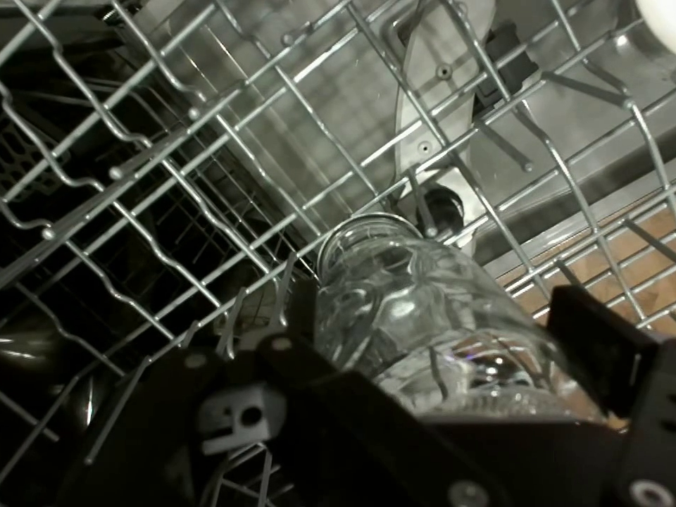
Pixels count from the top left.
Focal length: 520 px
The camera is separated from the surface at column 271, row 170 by 718 millimeters.
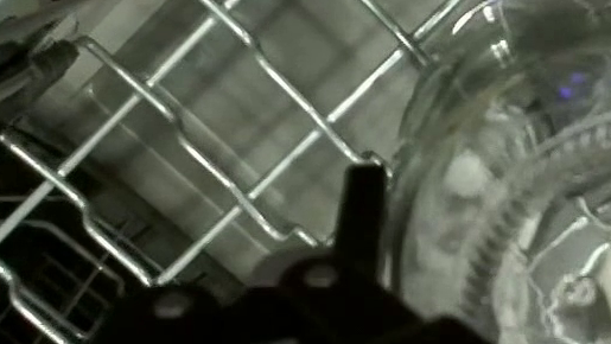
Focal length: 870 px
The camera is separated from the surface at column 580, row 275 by 152 millimeters.
